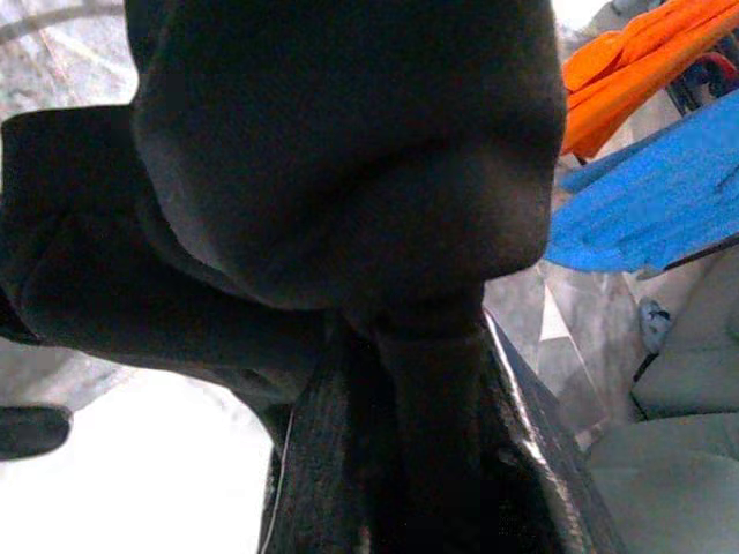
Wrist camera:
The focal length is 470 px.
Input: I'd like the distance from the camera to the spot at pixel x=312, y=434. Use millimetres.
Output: 65 millimetres
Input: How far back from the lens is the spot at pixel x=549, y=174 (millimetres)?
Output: 64 millimetres
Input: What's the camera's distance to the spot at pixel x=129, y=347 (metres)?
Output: 0.106 metres
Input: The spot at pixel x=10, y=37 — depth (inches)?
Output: 28.6 inches
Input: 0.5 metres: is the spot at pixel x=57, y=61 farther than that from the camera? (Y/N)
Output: Y
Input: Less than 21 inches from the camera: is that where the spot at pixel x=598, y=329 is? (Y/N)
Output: N
